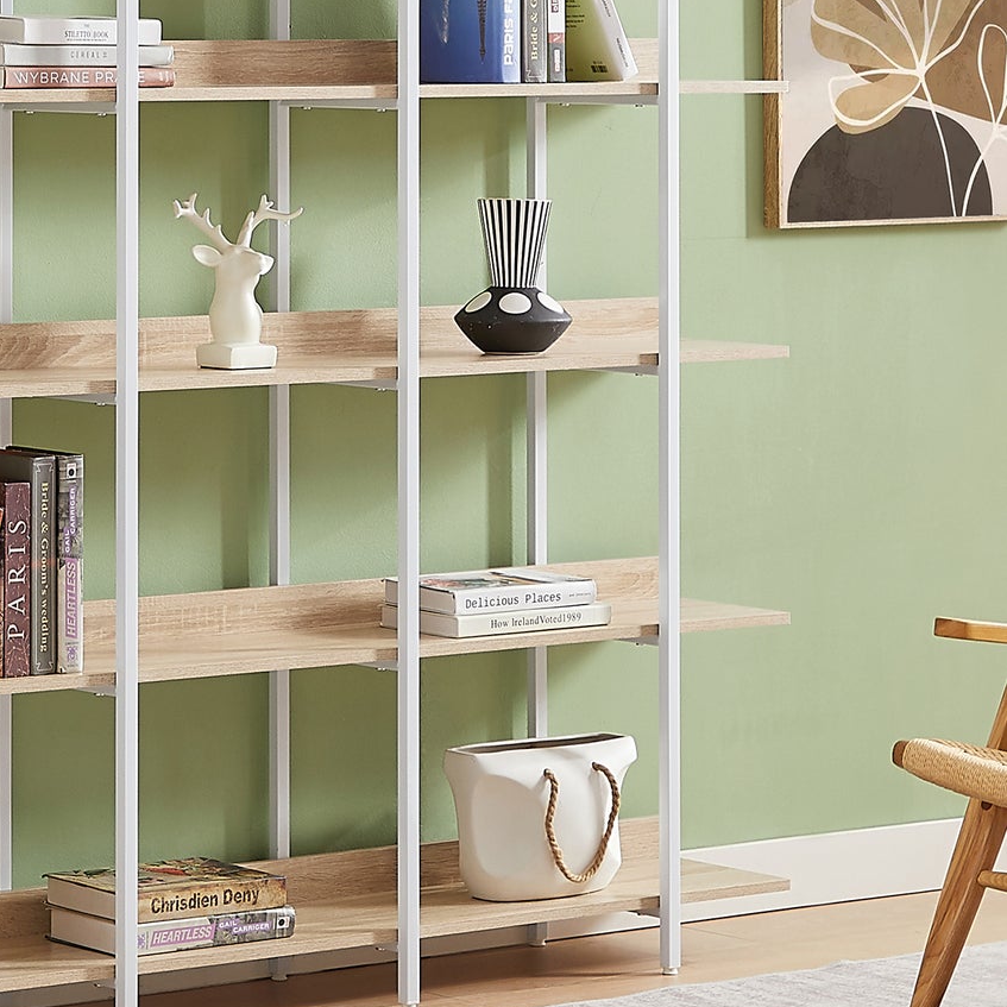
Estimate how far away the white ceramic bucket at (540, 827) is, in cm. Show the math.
Edge pixels: (444, 759), (635, 759)
Actual span ≈ 28.9 cm
Span in pixels = 635 − 444 = 191 px
Focal length ≈ 5020 px
Depth = focal length × actual span ÷ span in pixels = 5020 × 28.9 ÷ 191 = 759.6 cm
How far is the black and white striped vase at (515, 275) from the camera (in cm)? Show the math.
Edge pixels: (510, 198), (510, 355)
Actual span ≈ 23.8 cm
Span in pixels = 355 − 198 = 157 px
Depth = focal length × actual span ÷ span in pixels = 5020 × 23.8 ÷ 157 = 761.0 cm
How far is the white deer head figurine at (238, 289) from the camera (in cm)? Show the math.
Edge pixels: (264, 195), (263, 369)
Actual span ≈ 25.0 cm
Span in pixels = √((264 − 263)² + (369 − 195)²) = 174 px
Depth = focal length × actual span ÷ span in pixels = 5020 × 25.0 ÷ 174 = 721.3 cm
